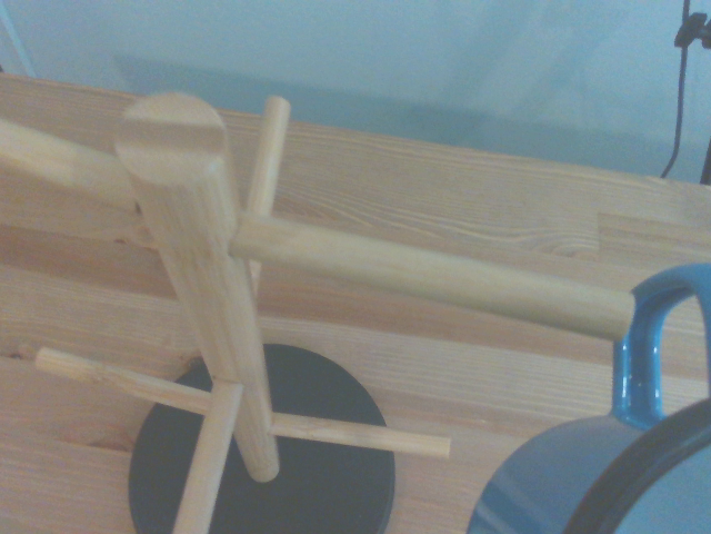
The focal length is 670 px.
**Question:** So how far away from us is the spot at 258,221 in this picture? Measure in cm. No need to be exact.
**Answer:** Around 15 centimeters

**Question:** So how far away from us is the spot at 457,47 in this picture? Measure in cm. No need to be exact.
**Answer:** Around 82 centimeters

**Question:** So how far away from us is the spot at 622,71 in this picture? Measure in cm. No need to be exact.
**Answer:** Around 81 centimeters

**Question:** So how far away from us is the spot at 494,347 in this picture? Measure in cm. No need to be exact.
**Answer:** Around 47 centimeters

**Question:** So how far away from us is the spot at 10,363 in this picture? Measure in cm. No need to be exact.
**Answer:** Around 44 centimeters

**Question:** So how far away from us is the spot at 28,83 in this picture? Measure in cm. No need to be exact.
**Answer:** Around 57 centimeters

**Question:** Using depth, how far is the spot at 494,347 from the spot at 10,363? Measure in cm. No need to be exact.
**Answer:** Around 32 centimeters

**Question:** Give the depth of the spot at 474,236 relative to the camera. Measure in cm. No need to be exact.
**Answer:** Around 51 centimeters

